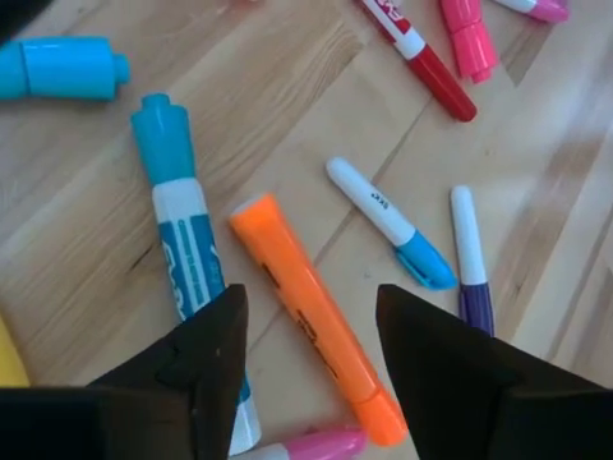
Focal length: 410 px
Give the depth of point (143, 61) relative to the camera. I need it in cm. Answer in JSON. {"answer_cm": 14.1}
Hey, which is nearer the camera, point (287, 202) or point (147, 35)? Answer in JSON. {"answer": "point (147, 35)"}
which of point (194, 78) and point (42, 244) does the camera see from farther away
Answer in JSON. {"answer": "point (194, 78)"}
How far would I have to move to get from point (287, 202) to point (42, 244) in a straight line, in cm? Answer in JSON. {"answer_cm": 8.9}
